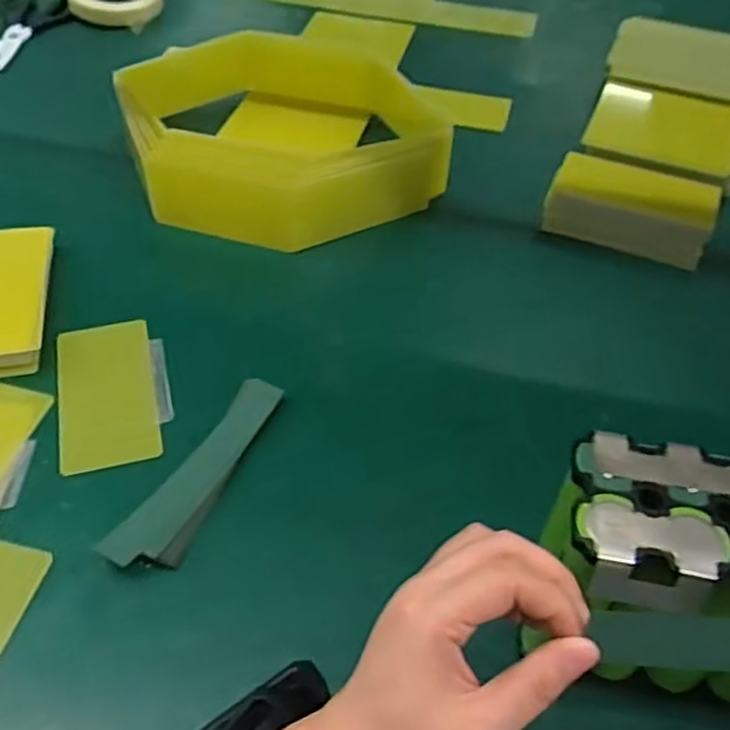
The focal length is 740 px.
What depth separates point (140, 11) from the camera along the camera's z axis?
921mm

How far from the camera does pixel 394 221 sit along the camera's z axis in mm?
704

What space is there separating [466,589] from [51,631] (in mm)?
278

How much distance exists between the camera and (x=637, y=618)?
344 mm

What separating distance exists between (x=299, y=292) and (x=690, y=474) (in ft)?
1.181

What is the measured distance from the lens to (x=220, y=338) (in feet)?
1.950

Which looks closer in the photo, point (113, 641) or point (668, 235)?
point (113, 641)

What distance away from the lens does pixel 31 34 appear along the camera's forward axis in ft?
2.985

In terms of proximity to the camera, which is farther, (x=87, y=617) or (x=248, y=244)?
(x=248, y=244)

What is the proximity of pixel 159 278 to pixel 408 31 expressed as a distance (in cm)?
51.1

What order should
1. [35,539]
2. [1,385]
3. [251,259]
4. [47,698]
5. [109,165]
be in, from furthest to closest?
[109,165] > [251,259] > [1,385] > [35,539] > [47,698]

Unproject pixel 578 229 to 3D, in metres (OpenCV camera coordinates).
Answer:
(0.265, -0.168, 0.912)

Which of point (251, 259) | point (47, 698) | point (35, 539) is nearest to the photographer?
point (47, 698)

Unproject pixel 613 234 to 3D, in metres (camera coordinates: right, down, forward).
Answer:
(0.281, -0.148, 0.831)

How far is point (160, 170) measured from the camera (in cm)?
65.2

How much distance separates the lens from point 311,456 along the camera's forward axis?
1.709ft

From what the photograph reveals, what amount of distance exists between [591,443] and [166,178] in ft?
1.504

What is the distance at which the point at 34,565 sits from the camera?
18.06 inches

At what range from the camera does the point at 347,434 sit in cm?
53.5

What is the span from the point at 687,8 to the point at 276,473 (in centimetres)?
86.4

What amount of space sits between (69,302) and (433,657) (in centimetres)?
46.2

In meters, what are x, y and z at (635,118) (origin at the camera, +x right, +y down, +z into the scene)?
(0.337, -0.306, 0.915)
